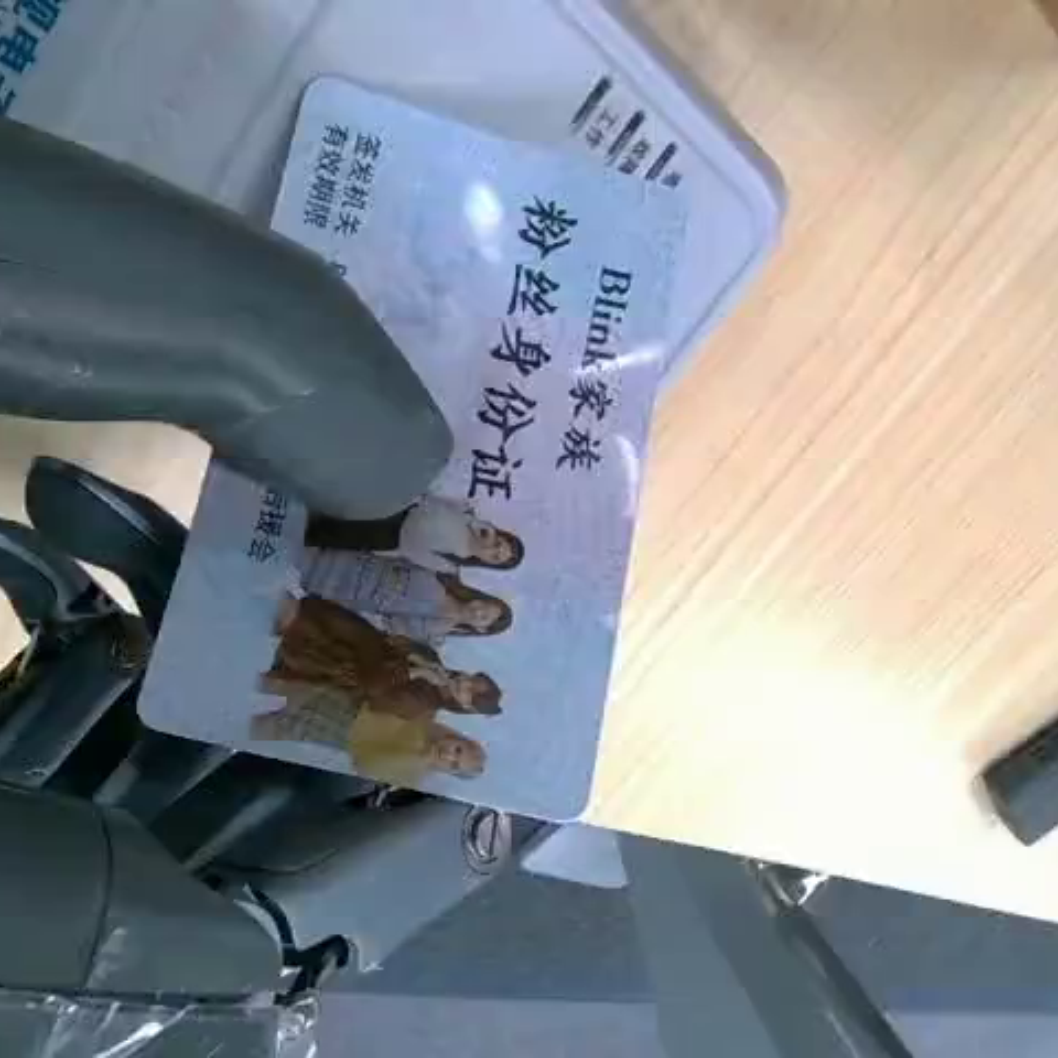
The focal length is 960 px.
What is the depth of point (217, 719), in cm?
11.5
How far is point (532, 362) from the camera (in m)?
0.13
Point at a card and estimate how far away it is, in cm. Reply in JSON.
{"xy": [384, 649], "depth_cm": 12.0}
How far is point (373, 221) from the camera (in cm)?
12.9
